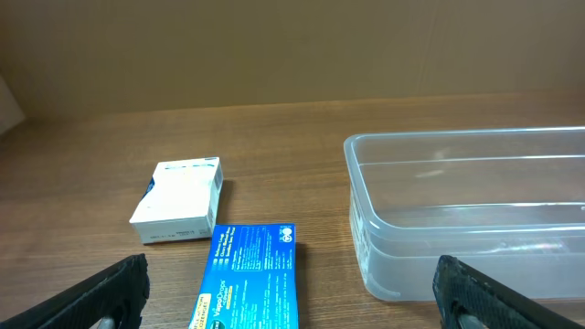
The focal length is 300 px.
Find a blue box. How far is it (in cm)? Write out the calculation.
Position in the image: (247, 300)
Opposite edges: (204, 276), (294, 276)
Apparent span = 294 - 204 = 90 px
Physical span ~ 7.5 cm
Distance from the camera = focal length * physical span / apparent span = 300 * 7.5 / 90 = 25.0 cm
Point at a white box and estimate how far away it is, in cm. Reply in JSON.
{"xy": [175, 213], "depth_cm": 30.2}
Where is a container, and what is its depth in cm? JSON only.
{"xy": [470, 195], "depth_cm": 34.0}
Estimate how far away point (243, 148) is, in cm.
47.8
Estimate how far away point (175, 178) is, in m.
0.35
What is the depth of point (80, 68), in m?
0.58
